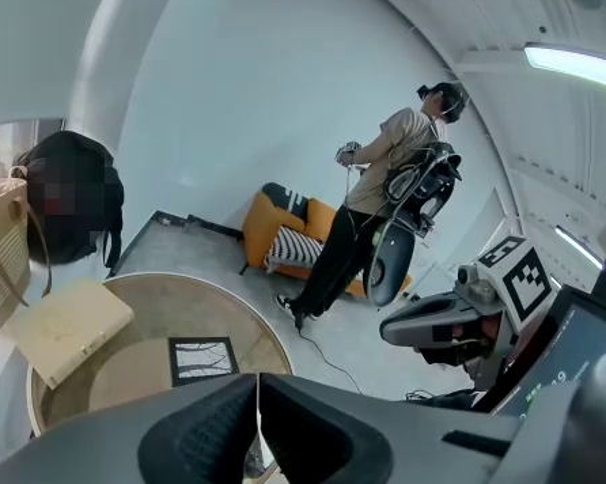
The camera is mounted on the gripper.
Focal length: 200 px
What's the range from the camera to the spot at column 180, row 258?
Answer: 1.32 m
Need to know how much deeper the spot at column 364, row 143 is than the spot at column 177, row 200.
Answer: 0.45 m
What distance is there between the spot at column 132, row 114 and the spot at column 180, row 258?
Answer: 1.03 m
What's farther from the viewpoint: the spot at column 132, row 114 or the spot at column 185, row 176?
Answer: The spot at column 185, row 176
